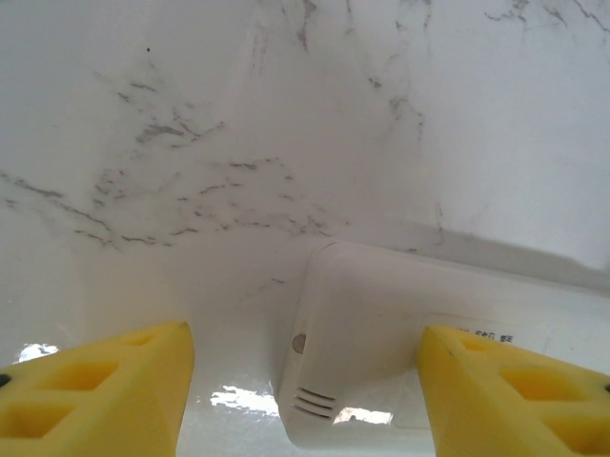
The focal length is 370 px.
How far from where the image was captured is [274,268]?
0.097 meters

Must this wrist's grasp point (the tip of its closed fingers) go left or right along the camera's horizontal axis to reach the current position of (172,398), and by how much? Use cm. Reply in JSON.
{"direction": "left", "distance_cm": 3.0}

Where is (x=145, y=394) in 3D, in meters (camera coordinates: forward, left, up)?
(0.069, 0.030, -0.032)

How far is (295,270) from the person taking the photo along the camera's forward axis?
99mm

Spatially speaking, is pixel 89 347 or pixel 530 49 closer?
pixel 89 347

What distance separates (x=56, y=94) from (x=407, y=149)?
0.278 feet

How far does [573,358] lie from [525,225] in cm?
4.0

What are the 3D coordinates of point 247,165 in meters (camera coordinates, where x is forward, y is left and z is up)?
(0.091, 0.014, 0.015)

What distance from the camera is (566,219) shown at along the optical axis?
0.397 feet

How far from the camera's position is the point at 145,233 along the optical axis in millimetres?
88

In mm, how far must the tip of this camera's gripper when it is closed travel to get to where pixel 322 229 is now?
29

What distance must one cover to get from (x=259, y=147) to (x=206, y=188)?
0.054ft

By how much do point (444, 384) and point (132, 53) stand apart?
0.325 ft

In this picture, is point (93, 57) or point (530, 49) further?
point (530, 49)

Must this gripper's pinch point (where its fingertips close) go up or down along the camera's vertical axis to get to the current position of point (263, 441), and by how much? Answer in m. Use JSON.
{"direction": "down", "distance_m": 0.031}

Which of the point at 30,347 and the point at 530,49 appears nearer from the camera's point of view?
the point at 30,347

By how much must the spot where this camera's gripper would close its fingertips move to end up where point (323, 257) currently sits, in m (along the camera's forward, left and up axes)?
(0.001, -0.004, 0.022)

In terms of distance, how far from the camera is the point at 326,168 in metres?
0.097

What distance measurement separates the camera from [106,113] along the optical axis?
3.21 inches

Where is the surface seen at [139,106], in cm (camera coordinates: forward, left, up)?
(8.3, 3.7, 2.7)

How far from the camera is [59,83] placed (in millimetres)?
78

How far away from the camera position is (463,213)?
11.0cm

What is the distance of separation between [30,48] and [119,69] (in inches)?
0.66

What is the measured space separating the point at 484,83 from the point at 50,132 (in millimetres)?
111

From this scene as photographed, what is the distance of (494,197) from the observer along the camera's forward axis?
4.42 inches
